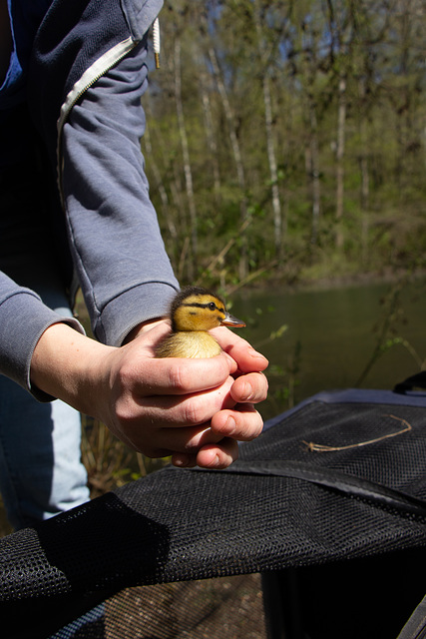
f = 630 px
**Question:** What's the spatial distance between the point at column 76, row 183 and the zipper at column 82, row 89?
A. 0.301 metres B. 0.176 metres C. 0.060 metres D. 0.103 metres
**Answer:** D

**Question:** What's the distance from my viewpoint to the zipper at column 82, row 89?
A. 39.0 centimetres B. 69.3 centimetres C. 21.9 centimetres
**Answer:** B

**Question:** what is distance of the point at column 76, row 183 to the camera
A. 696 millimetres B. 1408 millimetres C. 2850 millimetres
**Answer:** A

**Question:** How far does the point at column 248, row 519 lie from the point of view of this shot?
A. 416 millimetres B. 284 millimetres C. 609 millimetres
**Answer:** C

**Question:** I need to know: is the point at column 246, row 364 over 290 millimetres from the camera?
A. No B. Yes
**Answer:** B

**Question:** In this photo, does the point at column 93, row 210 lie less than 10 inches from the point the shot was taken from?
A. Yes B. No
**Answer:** B

